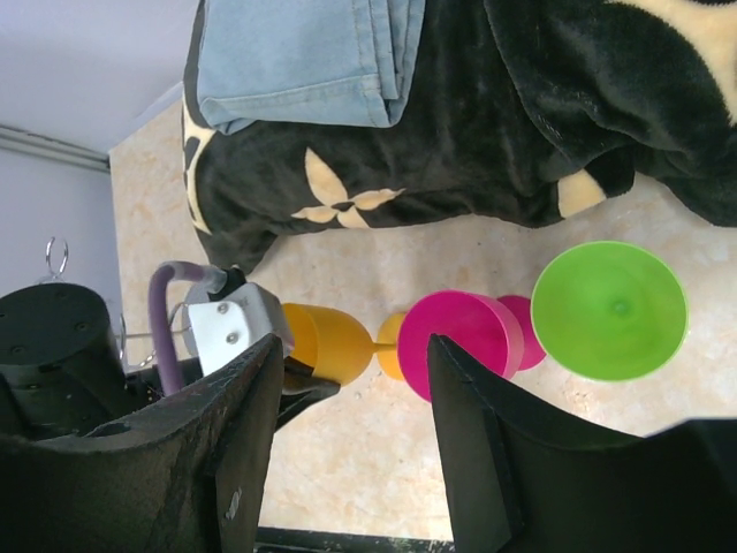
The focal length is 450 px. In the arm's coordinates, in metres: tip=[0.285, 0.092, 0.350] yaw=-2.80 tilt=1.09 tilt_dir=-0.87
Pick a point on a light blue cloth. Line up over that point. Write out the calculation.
Light blue cloth: at (328, 62)
Spot straight below the gripper: (509, 336)
Gap right in the image ≈ -0.101 m
Gap up in the image ≈ 0.188 m
Image right, in the arm's axes = (cos(yaw), sin(yaw)) = (cos(-2.80), sin(-2.80)) = (-0.942, -0.335)
Image up, in the arm's axes = (-sin(yaw), cos(yaw)) = (0.335, -0.942)
Move = gap right · image right + gap up · image up = -0.101 · (-0.942, -0.335) + 0.188 · (0.335, -0.942) = (0.158, -0.143) m
New position = tip + move = (0.285, 0.092) + (0.158, -0.143) = (0.443, -0.051) m
Length of the move = √(0.158² + (-0.143)²) = 0.213 m
Lined up before the move (within 0.02 m)? 0.213 ≥ 0.02, so no
